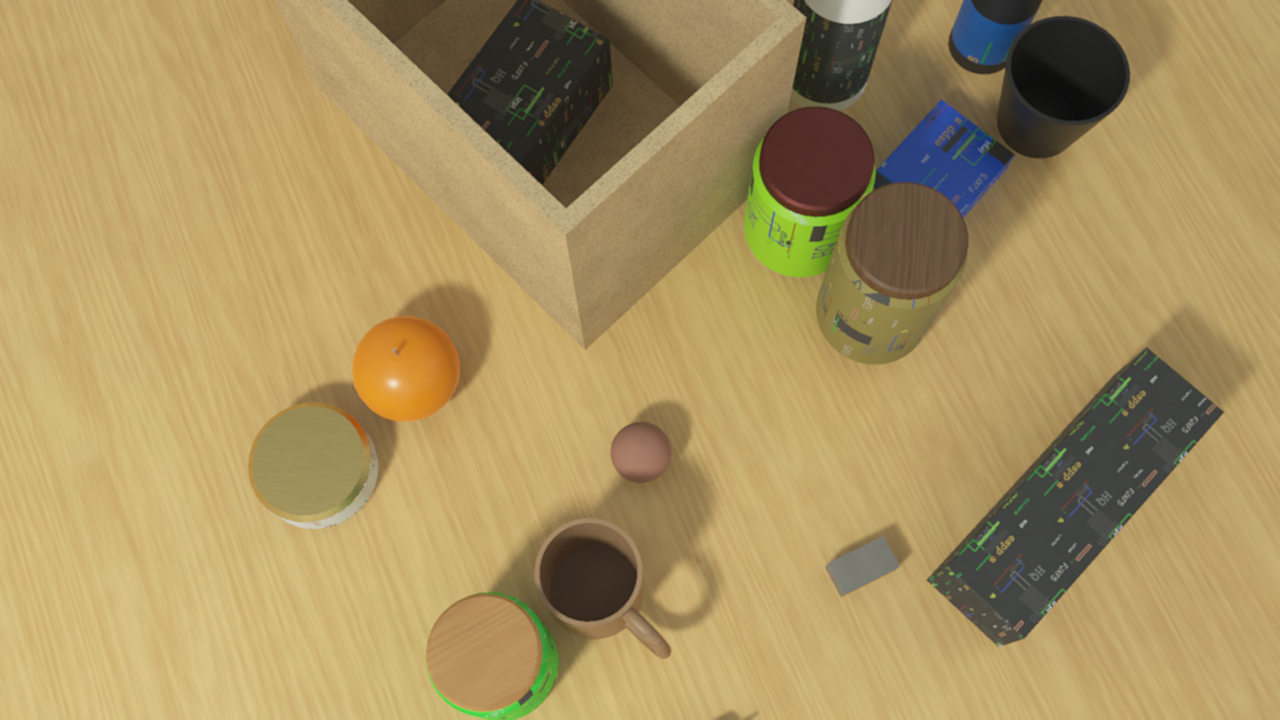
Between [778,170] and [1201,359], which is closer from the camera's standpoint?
[778,170]

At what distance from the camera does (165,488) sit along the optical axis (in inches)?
36.53

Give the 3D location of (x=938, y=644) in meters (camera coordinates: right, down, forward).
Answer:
(0.204, 0.194, 0.890)

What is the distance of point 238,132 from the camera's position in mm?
1009

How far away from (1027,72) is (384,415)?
21.40 inches

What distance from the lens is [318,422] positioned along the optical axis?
2.967 feet

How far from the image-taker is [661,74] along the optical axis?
99.0cm

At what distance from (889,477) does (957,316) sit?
5.24 inches

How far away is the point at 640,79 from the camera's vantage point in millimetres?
1015

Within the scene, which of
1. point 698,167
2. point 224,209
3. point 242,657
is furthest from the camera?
point 224,209

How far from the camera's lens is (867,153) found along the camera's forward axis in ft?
2.832

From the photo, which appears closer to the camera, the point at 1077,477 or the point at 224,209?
the point at 1077,477

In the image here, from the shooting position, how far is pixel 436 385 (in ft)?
2.923

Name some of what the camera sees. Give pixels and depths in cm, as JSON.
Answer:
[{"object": "mug", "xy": [595, 583], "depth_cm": 90.1}, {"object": "jar", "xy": [891, 272], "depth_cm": 81.0}]

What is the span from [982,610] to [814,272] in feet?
0.882

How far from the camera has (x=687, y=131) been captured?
0.772 meters

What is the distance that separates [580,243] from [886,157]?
327 millimetres

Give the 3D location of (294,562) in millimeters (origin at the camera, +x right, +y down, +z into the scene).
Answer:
(-242, 142, 911)
